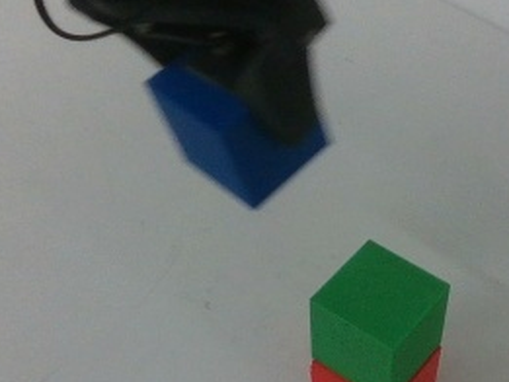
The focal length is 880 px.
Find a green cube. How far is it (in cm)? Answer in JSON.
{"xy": [379, 305], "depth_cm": 41.4}
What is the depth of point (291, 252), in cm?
57.2
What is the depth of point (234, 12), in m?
0.299
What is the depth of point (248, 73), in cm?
31.6
